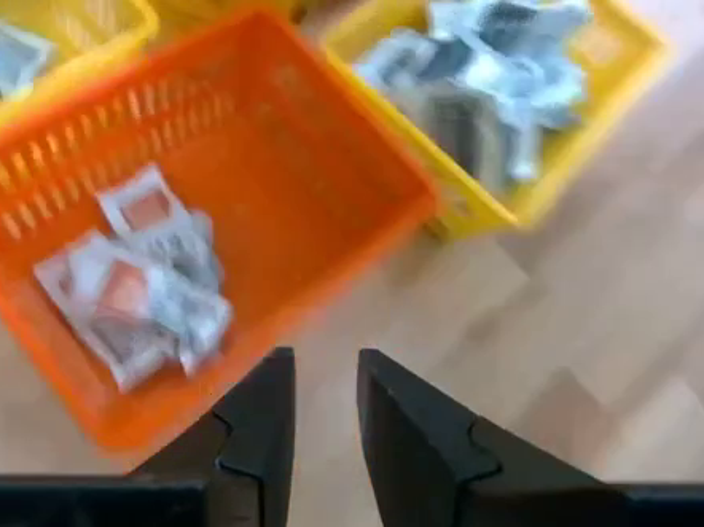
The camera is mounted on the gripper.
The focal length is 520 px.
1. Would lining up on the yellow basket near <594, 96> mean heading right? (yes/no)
yes
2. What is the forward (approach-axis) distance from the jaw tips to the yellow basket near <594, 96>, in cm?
18.9 cm
